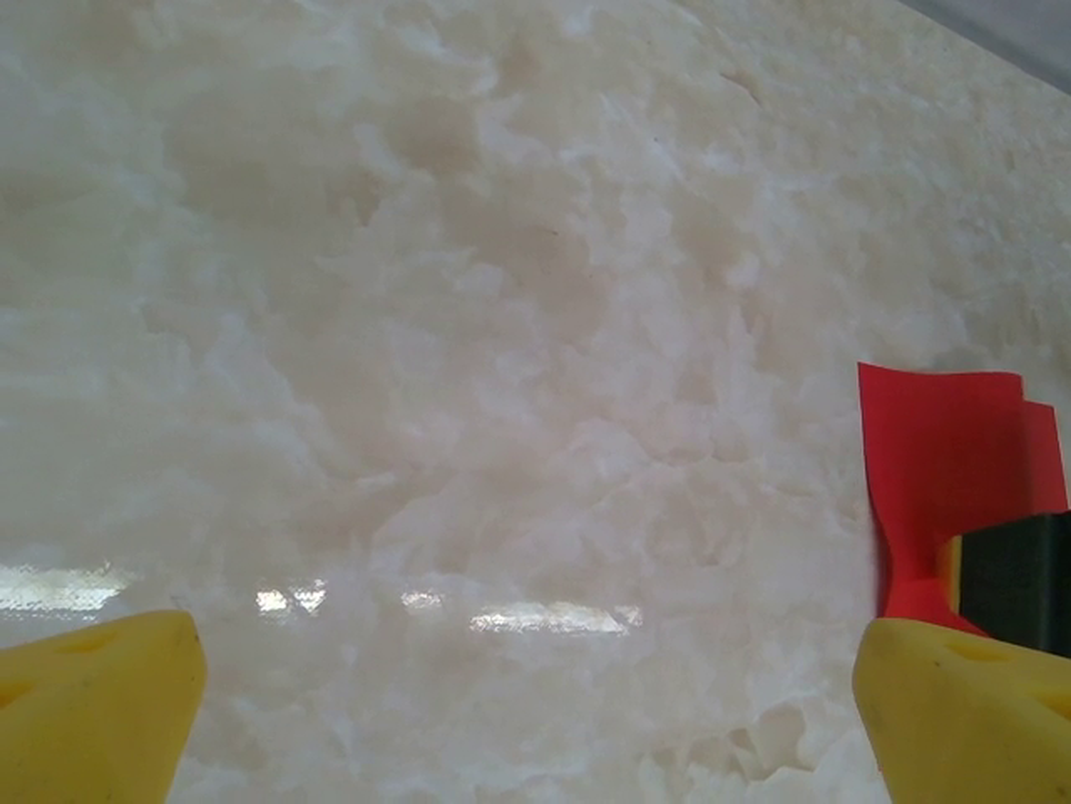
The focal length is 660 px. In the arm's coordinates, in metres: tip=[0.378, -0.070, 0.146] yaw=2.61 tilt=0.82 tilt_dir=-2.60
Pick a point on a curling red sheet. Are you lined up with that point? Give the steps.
Curling red sheet: pixel (961, 453)
Going straight down, the gripper lands at: (337, 603)
Gap right in the picture ≈ 0.317 m
Gap up in the picture ≈ 0.073 m
Picture right, in the arm's axes = (cos(yaw), sin(yaw)) = (cos(2.61), sin(2.61)) = (-0.862, 0.507)
Picture up, in the arm's axes = (-sin(yaw), cos(yaw)) = (-0.507, -0.862)
Move = gap right * picture right + gap up * picture up = 0.317 * (-0.862, 0.507) + 0.073 * (-0.507, -0.862) = (-0.310, 0.098) m
New position = tip + move = (0.378, -0.070) + (-0.310, 0.098) = (0.068, 0.028) m
Distance to move = sqrt((-0.310)^2 + 0.098^2) = 0.325 m
Lined up (within 0.02 m)? 0.325 >= 0.02, so no
